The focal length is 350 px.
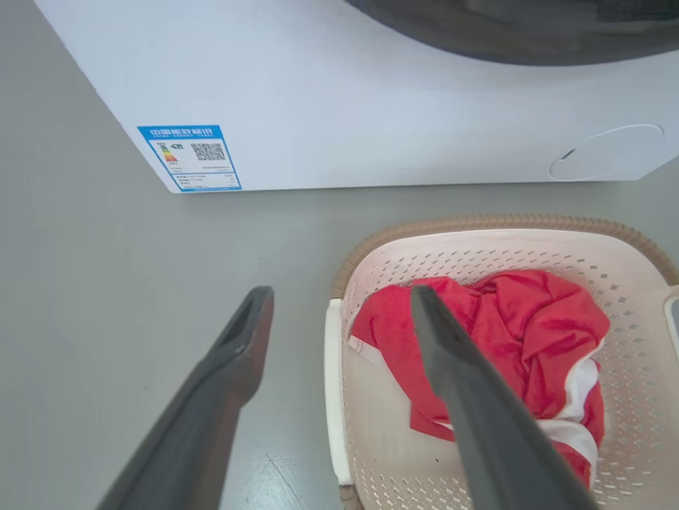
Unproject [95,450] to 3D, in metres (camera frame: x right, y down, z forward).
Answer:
(-0.236, 0.190, 0.334)

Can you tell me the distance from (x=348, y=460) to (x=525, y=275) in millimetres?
245

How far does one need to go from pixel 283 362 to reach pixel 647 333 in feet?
1.123

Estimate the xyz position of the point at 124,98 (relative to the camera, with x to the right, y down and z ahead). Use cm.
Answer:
(-16.0, -11.6, 25.0)

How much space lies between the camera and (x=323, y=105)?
0.271 meters

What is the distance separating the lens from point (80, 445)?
334 millimetres

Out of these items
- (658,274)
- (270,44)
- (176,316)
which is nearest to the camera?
(270,44)

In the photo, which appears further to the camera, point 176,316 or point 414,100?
point 176,316

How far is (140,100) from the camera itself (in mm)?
252

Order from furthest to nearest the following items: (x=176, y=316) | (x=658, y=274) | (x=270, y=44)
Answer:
(x=176, y=316) → (x=658, y=274) → (x=270, y=44)

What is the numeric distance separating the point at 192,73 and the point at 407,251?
210mm

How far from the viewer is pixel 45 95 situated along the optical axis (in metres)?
0.434

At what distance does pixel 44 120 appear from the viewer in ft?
1.396

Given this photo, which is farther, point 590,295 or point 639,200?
point 639,200

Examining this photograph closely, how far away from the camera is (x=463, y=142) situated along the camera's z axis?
0.331 metres

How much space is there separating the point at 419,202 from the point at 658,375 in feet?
0.927

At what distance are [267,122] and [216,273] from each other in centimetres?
18.4

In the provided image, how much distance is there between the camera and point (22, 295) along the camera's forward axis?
0.370 m

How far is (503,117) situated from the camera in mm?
294

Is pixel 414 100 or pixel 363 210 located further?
pixel 363 210

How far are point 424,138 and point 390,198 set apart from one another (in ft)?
0.371

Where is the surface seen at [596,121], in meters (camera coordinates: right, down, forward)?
(0.241, -0.125, 0.306)

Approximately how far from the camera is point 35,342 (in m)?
0.358
